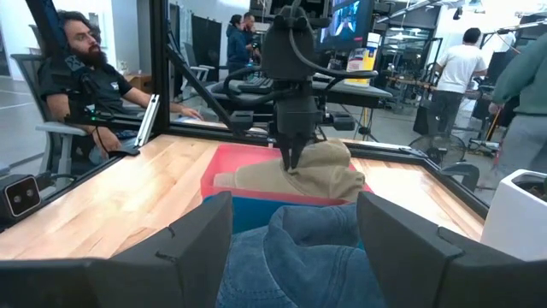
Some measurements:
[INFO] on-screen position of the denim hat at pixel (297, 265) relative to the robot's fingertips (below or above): below
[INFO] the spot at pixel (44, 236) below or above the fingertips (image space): below
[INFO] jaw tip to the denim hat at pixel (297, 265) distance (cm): 14.6
